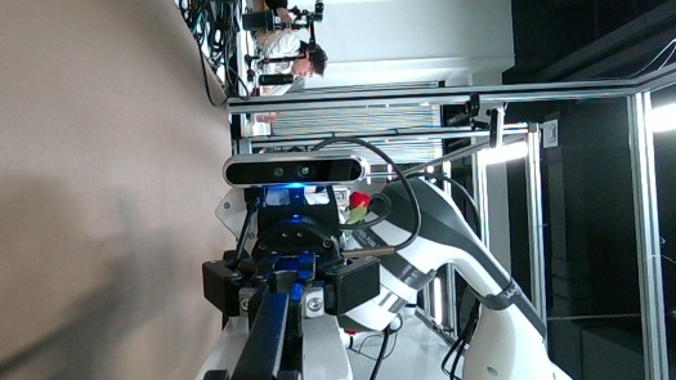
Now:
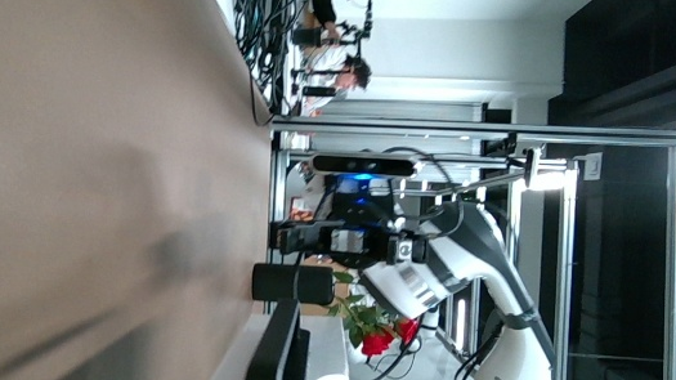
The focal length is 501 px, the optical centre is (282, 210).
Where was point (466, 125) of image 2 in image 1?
[426, 91]
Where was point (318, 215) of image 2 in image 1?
moved
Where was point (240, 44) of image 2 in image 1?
[184, 15]
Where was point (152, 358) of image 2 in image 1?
[109, 347]
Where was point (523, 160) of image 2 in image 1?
[487, 121]
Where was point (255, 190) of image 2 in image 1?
[217, 173]
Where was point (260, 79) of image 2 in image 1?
[212, 57]
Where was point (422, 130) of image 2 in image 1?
[382, 100]
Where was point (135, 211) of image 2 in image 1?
[69, 175]
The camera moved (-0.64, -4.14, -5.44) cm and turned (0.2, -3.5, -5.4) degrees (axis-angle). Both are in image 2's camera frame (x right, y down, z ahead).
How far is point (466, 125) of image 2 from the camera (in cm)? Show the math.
Same point in image 1: (426, 91)
Lens distortion: small
Without the rotation = (426, 91) rotated by (-0.2, 3.5, 5.4) degrees = (470, 106)
Shift in y = 106 - 125 = -19 px
Pixels from centre = 106 - 210 = -104 px
Depth = (focal length · move down - pixels from centre · move ahead) / shift = (501 · (-4.14) - (-104) · (-5.44)) / (-19) = (-2074.14 - 565.76) / (-19) = -2639.9 / (-19) = 138.9 cm
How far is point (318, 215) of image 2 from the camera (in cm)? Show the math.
Same point in image 1: it moved, so can't triangulate
Estimated depth ≈ 58.3 cm
